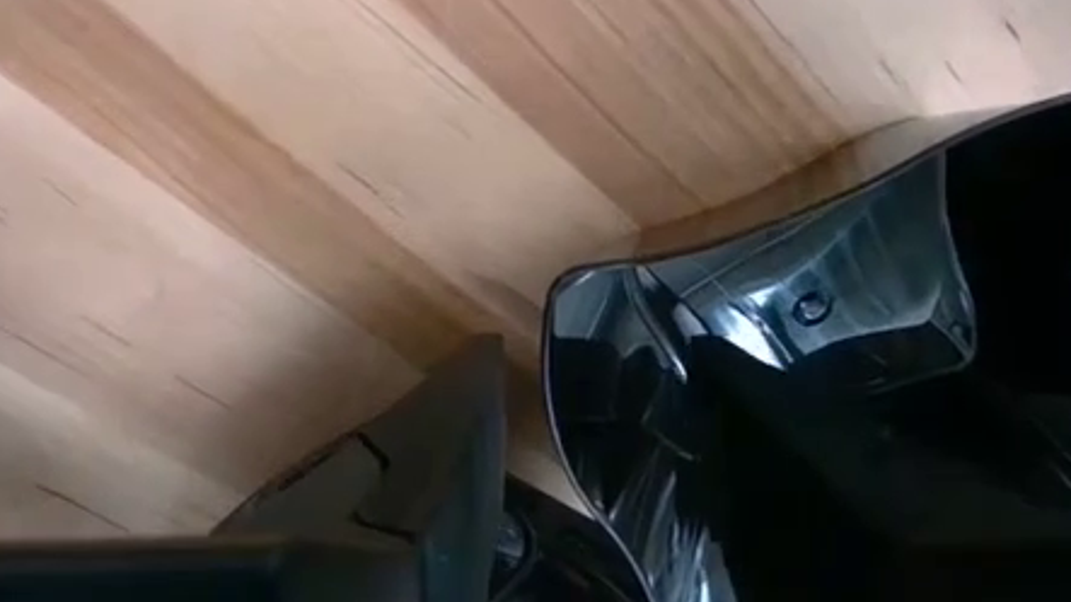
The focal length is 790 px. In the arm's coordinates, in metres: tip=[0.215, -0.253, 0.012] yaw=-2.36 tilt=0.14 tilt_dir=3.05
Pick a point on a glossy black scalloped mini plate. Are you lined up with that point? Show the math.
Glossy black scalloped mini plate: at (953, 327)
Where the gripper would land: (602, 363)
Gap right in the picture ≈ 0.054 m
Gap up in the picture ≈ 0.000 m
Picture right, in the arm's axes = (cos(yaw), sin(yaw)) = (cos(-2.36), sin(-2.36)) = (-0.710, -0.704)
Picture up, in the arm's axes = (-sin(yaw), cos(yaw)) = (0.704, -0.710)
Move = gap right × picture right + gap up × picture up = 0.054 × (-0.710, -0.704) + 0.000 × (0.704, -0.710) = (-0.038, -0.038) m
Goal = tip + move = (0.215, -0.253) + (-0.038, -0.038) = (0.177, -0.291) m
Distance to move = √((-0.038)² + (-0.038)²) = 0.054 m
Lined up (within 0.02 m)? 0.054 ≥ 0.02, so no
